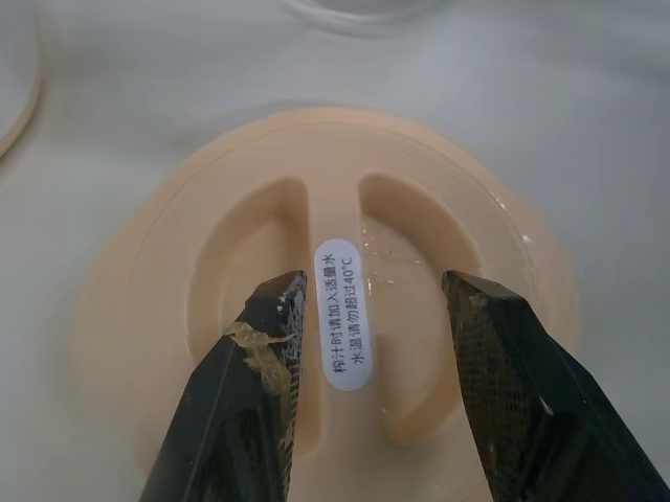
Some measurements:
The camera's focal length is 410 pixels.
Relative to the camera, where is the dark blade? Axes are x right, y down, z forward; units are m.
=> 0.029, 0.025, 0.063
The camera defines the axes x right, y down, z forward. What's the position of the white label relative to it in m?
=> 0.002, 0.010, 0.102
